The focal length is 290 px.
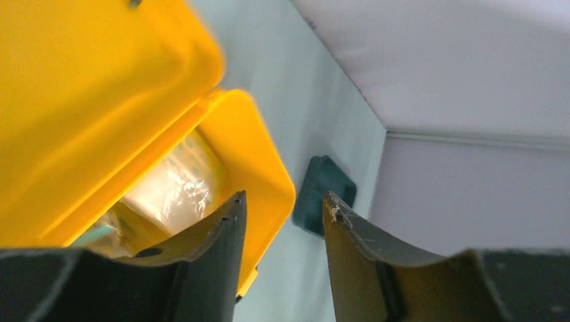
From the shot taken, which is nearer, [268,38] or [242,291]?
[242,291]

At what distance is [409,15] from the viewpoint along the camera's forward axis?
17.87 inches

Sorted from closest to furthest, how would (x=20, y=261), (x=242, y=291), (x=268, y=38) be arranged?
(x=20, y=261)
(x=242, y=291)
(x=268, y=38)

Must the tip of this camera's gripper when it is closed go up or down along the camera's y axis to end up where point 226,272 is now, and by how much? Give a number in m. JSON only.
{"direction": "down", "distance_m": 0.020}

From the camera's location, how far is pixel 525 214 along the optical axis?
0.74 m

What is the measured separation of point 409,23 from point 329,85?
0.18 meters

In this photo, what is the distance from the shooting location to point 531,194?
0.74m

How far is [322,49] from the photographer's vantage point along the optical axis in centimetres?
55.4

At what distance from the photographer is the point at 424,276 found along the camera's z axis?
0.147 feet

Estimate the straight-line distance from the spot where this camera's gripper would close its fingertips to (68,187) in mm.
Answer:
117

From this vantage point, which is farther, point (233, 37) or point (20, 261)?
point (233, 37)

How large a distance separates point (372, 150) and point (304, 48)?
0.44 m

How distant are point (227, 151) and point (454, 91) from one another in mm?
543

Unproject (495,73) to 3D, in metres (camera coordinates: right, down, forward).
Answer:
(0.384, -0.163, 0.529)

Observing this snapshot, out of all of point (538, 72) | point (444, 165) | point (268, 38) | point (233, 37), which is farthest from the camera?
point (444, 165)

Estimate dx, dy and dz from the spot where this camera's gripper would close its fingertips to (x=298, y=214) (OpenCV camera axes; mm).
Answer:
(22, 81, 395)

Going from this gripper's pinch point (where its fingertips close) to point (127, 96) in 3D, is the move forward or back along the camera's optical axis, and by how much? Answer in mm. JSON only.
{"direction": "forward", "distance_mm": 39}

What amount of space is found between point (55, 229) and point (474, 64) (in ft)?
2.08

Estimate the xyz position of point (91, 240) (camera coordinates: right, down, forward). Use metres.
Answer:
(-0.163, 0.066, 0.238)

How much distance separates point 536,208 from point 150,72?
0.92 meters

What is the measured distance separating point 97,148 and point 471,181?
91.9 centimetres

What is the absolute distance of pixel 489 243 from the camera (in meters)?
0.76

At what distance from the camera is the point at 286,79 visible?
18.71 inches

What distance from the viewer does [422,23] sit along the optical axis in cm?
46.0

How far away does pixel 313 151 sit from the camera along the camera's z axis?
57.8 centimetres

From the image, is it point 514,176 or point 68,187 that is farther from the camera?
point 514,176

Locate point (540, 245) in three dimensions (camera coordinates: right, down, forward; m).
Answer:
(0.624, 0.207, 0.707)
